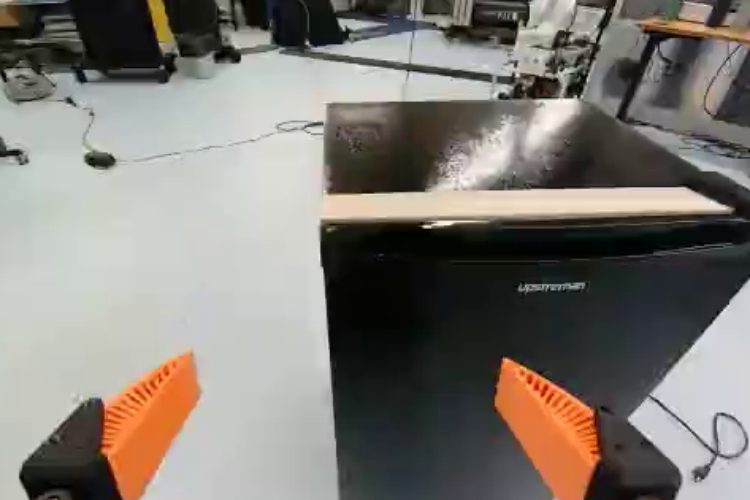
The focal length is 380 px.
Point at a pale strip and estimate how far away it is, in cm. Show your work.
Position in the image: (528, 205)
Opposite edges: (320, 209), (715, 201)
Apparent span = sqrt((715 - 320)**2 + (209 - 201)**2) = 395 px
Actual span ~ 41.6 cm
Depth = focal length * actual span / apparent span = 380 * 41.6 / 395 = 40.0 cm
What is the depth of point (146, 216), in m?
1.819
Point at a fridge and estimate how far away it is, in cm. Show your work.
Position in the image: (465, 362)
Opposite edges: (327, 317), (728, 302)
Apparent span = sqrt((728 - 327)**2 + (317 - 302)**2) = 401 px
Actual span ~ 44.6 cm
Depth = focal length * actual span / apparent span = 380 * 44.6 / 401 = 42.3 cm
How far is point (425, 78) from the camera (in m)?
4.171
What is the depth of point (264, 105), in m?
3.255
